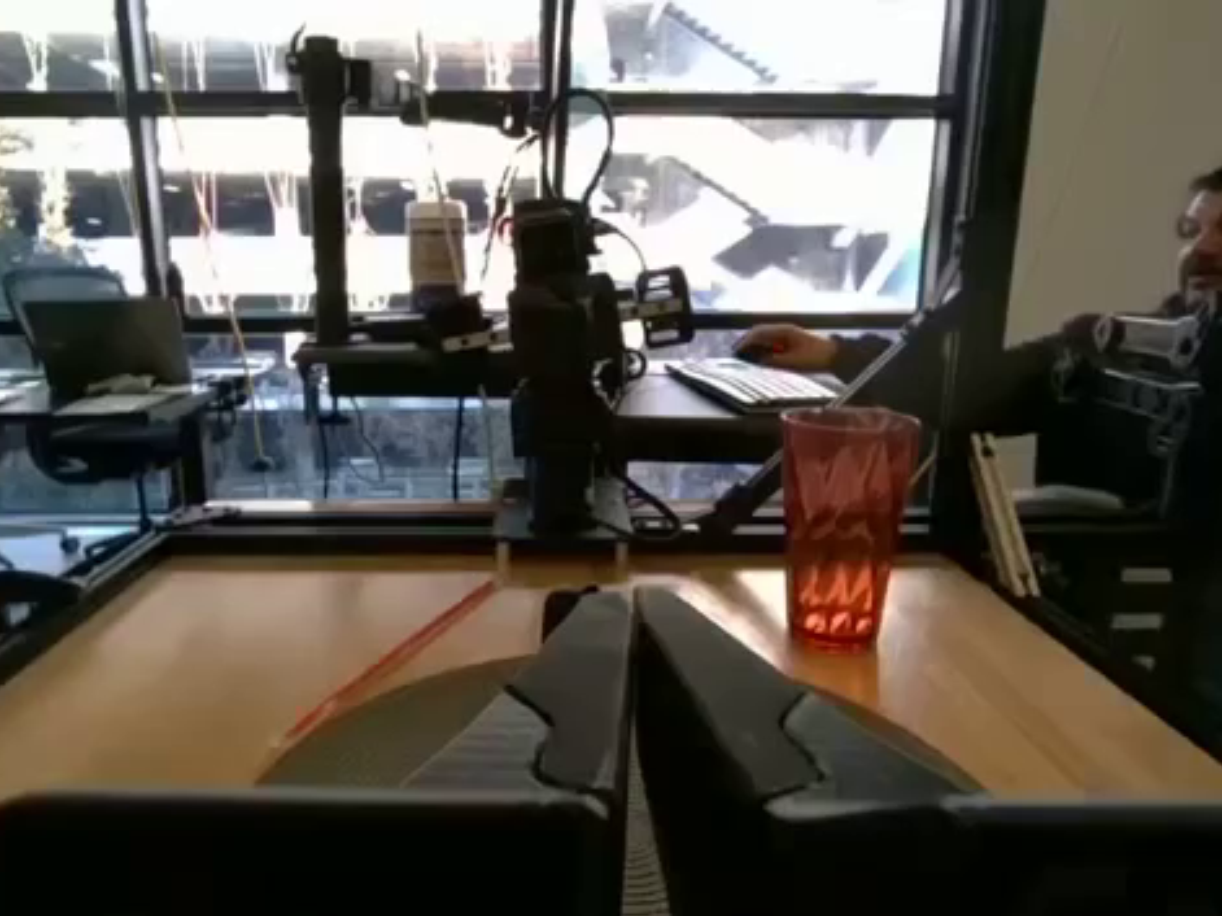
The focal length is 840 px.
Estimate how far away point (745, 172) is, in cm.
314.7
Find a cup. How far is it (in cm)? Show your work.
Position in the image: (847, 445)
Edge pixels: (787, 530), (898, 530)
Apparent size = 898 - 787 = 111 px
Actual size: about 7.4 cm
Depth = focal length * actual size / apparent size = 840 * 7.4 / 111 = 56.0 cm
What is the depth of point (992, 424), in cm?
75.4
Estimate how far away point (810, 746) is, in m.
0.064
